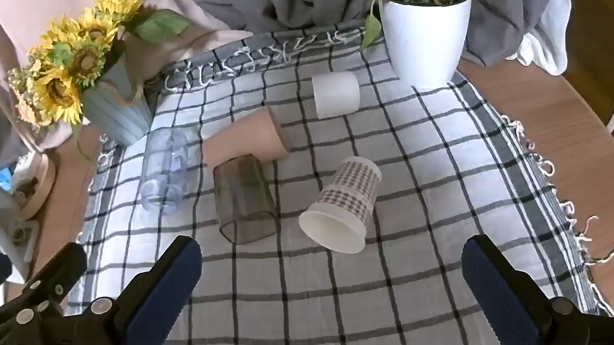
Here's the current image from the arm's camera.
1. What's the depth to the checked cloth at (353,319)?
29.7 centimeters
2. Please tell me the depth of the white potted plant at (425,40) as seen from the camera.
42.0 centimeters
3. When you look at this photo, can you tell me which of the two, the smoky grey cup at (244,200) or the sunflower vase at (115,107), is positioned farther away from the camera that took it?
The sunflower vase
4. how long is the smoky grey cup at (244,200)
10.6 centimeters
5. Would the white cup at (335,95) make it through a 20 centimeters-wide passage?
Yes
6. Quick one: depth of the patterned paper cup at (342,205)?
31.5 centimeters
